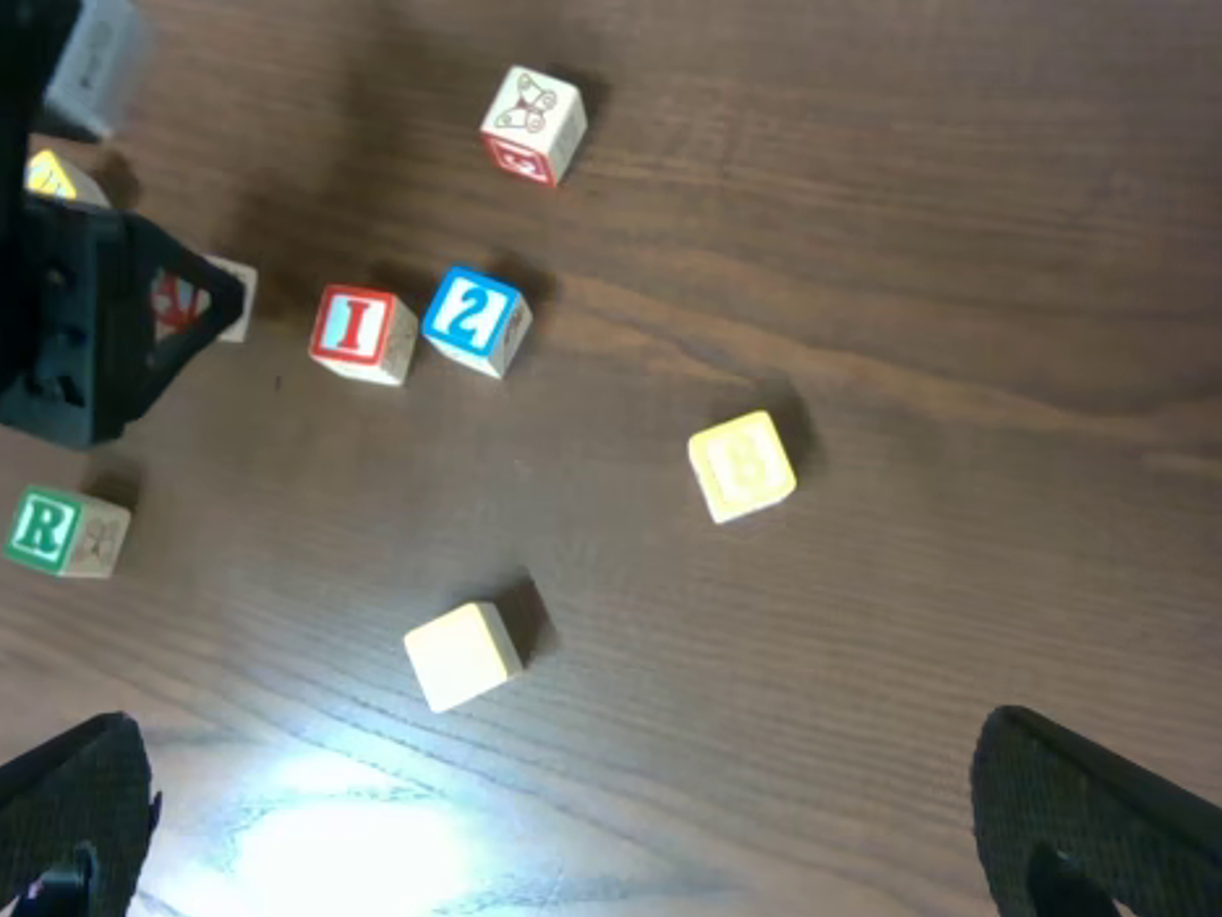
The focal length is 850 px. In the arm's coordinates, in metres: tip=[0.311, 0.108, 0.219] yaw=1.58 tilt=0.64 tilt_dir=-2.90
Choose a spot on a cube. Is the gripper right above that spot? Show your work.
Cube: pixel (745, 471)
Where the gripper would land: (655, 676)
Gap right in the image: about 0.034 m
Gap up in the image: about 0.071 m
Image right, in the arm's axes = (cos(yaw), sin(yaw)) = (cos(1.58), sin(1.58)) = (-0.009, 1.000)
Image up, in the arm's axes = (-sin(yaw), cos(yaw)) = (-1.000, -0.009)
Move = gap right * image right + gap up * image up = 0.034 * (-0.009, 1.000) + 0.071 * (-1.000, -0.009) = (-0.071, 0.033) m
Target = tip + move = (0.311, 0.108) + (-0.071, 0.033) = (0.240, 0.141) m
Distance to move = sqrt((-0.071)^2 + 0.033^2) = 0.078 m
Lined up (within 0.02 m)? 0.078 >= 0.02, so no
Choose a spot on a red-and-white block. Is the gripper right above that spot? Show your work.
Red-and-white block: pixel (361, 348)
Where the gripper would land: (655, 676)
Gap right in the image: about -0.108 m
Gap up in the image: about 0.122 m
Image right, in the arm's axes = (cos(yaw), sin(yaw)) = (cos(1.58), sin(1.58)) = (-0.009, 1.000)
Image up, in the arm's axes = (-sin(yaw), cos(yaw)) = (-1.000, -0.009)
Move = gap right * image right + gap up * image up = -0.108 * (-0.009, 1.000) + 0.122 * (-1.000, -0.009) = (-0.121, -0.109) m
Target = tip + move = (0.311, 0.108) + (-0.121, -0.109) = (0.190, -0.001) m
Distance to move = sqrt((-0.121)^2 + (-0.109)^2) = 0.163 m
Lined up (within 0.02 m)? 0.163 >= 0.02, so no
